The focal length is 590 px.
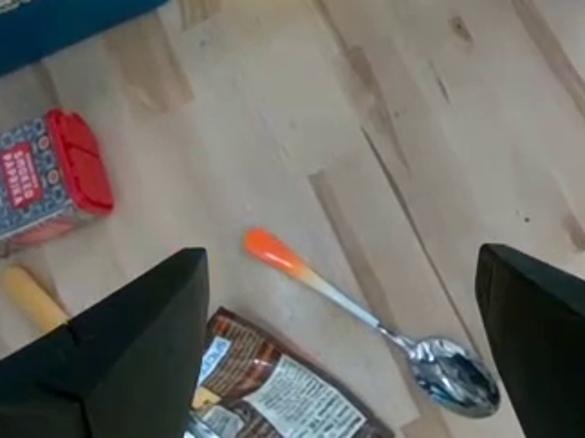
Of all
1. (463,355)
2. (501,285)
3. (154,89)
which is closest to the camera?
(501,285)

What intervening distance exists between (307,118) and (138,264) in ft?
0.467

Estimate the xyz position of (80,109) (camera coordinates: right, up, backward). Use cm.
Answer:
(-14.4, 7.5, -39.7)

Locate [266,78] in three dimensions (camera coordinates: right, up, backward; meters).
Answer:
(-0.017, 0.092, -0.378)

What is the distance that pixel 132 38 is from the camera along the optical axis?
39.6 cm

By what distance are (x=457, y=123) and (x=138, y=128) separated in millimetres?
206

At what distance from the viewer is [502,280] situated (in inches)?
4.19

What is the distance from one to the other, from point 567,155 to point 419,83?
9.8 centimetres

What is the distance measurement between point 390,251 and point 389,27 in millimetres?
143

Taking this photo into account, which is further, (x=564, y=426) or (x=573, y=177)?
(x=573, y=177)

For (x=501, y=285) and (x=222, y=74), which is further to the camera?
(x=222, y=74)

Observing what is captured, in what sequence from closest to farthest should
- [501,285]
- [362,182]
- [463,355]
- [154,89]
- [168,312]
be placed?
[168,312] < [501,285] < [463,355] < [362,182] < [154,89]

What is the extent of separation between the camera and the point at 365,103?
365mm

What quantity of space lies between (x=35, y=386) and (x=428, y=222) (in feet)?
1.016

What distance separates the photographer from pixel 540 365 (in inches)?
3.60

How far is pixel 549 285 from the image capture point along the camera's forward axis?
0.296 feet

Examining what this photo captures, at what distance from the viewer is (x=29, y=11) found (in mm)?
344

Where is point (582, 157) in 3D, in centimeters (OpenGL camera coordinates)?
(17.1, 3.6, -34.1)

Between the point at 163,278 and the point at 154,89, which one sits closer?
the point at 163,278

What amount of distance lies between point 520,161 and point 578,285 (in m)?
0.277

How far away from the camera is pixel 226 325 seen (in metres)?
0.340

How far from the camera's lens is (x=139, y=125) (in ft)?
1.273

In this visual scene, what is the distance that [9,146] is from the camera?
353 mm
